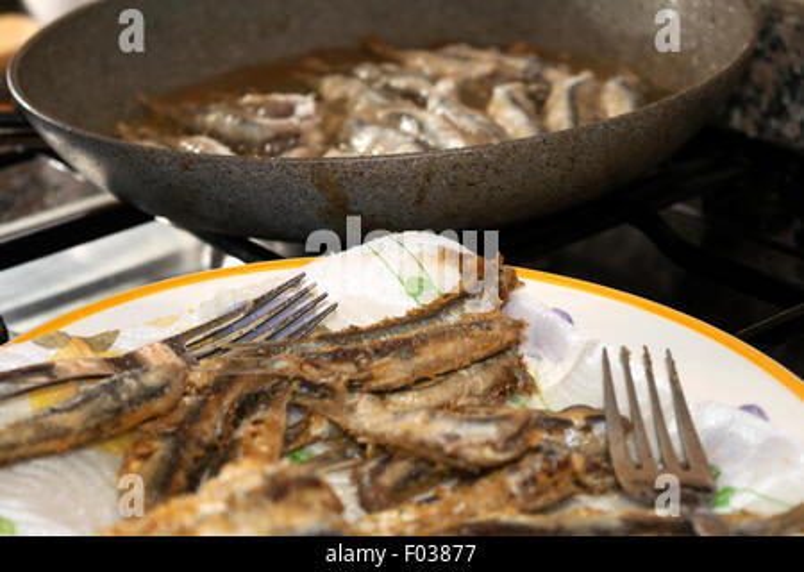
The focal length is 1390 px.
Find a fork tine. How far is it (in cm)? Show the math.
Location: (686, 424)
Opposite edges: (667, 351), (711, 487)
Size in the image = sqrt((711 - 667)^2 + (487 - 351)^2) = 143 px
Physical size ≈ 4.3 cm
Depth = focal length * physical size / size in the image = 1390 * 4.3 / 143 = 41.8 cm
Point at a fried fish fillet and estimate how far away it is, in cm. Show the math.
Location: (395, 354)
Opposite edges: (227, 365), (520, 336)
Size in the image = sqrt((520 - 227)^2 + (365 - 336)^2) = 294 px
Physical size ≈ 9.7 cm
Depth = focal length * physical size / size in the image = 1390 * 9.7 / 294 = 45.9 cm
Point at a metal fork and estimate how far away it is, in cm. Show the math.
Location: (667, 458)
Opposite edges: (606, 351), (688, 510)
Size in the image = sqrt((688 - 606)^2 + (510 - 351)^2) = 179 px
Physical size ≈ 5.3 cm
Depth = focal length * physical size / size in the image = 1390 * 5.3 / 179 = 41.2 cm
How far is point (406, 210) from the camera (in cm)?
57.8
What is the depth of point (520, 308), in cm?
49.4
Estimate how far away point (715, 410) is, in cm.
43.5
